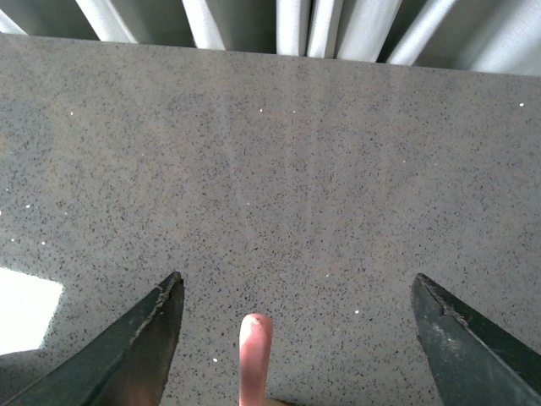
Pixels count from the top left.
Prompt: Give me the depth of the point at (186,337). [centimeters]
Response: I'd estimate 27.2 cm.

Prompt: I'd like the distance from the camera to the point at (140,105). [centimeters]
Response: Looks like 37.2 cm.

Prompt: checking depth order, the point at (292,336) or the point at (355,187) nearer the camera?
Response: Pretty sure it's the point at (292,336).

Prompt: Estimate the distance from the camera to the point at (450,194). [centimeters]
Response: 31.3 cm or so.

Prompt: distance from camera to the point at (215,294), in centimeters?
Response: The depth is 28.5 cm.

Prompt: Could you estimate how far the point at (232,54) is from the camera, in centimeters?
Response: About 39.8 cm from the camera.

